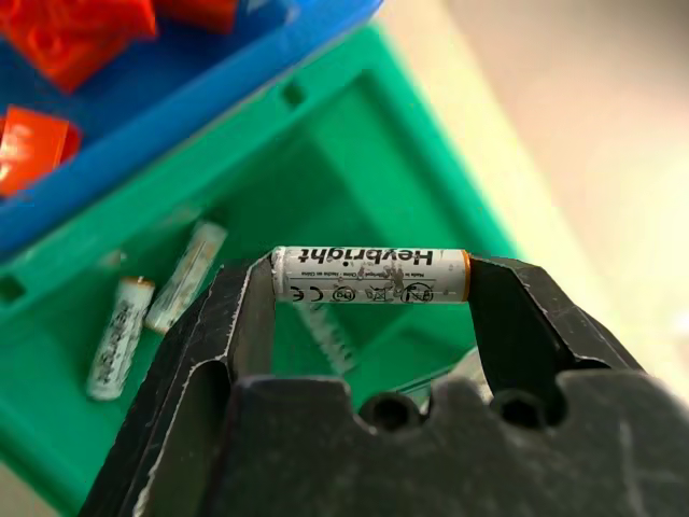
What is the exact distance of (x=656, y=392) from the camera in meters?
0.060

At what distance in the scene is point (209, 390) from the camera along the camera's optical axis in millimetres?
63

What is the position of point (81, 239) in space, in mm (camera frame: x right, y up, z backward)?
(-72, 5, -118)

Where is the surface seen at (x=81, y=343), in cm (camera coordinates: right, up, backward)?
(-10.0, -3.3, -16.3)

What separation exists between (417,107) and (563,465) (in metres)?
0.125

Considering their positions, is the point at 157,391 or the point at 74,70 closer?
the point at 157,391

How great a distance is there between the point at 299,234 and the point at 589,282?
14.1cm

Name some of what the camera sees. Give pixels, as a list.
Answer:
- green bin (355, 141)

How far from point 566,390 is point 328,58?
4.38 inches

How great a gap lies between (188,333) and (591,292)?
0.201 m

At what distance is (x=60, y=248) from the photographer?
116 mm

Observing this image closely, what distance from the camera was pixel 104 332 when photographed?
163 millimetres

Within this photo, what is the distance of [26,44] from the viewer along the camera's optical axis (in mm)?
142

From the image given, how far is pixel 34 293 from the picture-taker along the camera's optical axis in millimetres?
117

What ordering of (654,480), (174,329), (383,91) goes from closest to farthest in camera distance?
1. (654,480)
2. (174,329)
3. (383,91)

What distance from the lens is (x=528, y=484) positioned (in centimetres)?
4.8

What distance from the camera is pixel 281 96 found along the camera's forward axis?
0.126 m

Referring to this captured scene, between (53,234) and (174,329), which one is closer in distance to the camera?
(174,329)
